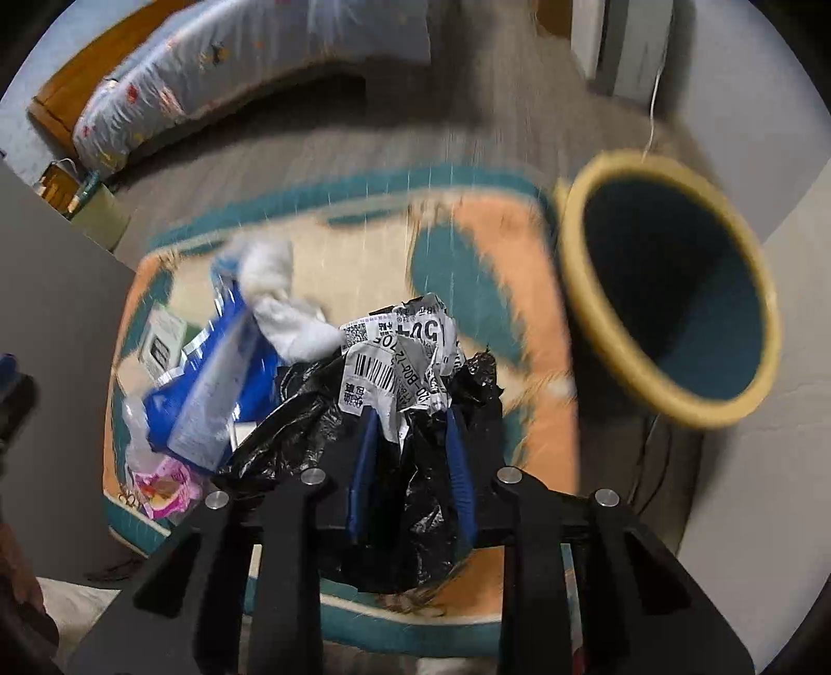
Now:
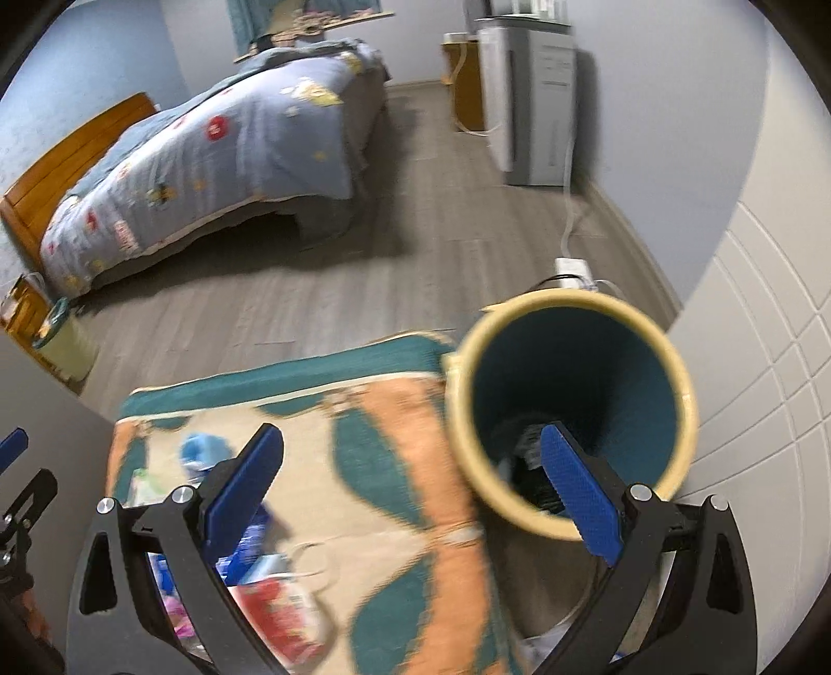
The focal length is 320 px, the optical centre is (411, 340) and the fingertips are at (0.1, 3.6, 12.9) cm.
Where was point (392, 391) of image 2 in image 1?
[492, 206]
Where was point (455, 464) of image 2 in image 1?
[560, 304]
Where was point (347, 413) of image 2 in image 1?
[436, 224]
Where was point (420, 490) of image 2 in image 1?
[521, 323]
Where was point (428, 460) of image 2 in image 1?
[529, 294]
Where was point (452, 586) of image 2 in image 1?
[546, 454]
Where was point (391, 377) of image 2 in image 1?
[491, 192]
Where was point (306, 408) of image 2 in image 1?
[384, 219]
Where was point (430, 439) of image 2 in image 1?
[532, 270]
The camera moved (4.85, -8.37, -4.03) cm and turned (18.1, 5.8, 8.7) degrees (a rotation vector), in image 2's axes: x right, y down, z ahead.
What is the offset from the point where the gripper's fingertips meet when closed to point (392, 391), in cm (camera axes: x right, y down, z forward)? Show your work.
In image 1: (492, 206)
Lens distortion: too large to triangulate
Depth: about 31.1 cm
Right of the camera = (x - centre x) * depth / focal length = (392 - 411) * 31.1 / 320 = -1.8 cm
Down from the camera = (y - centre y) * depth / focal length = (391 - 340) * 31.1 / 320 = 5.0 cm
Offset = (right, down, depth) - fingertips = (-1.8, 5.0, 31.1) - (0.1, 3.6, 12.9) = (-1.9, 1.4, 18.2) cm
Between the fingers? no
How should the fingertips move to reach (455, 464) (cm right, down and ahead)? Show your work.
In image 1: (560, 304)
Lens distortion: too large to triangulate
Depth: about 27.0 cm
Right of the camera: about 3.9 cm
Down from the camera: about 11.2 cm
Offset = (right, down, depth) - fingertips = (3.9, 11.2, 27.0) - (0.1, 3.6, 12.9) = (3.8, 7.6, 14.1) cm
Between the fingers? no
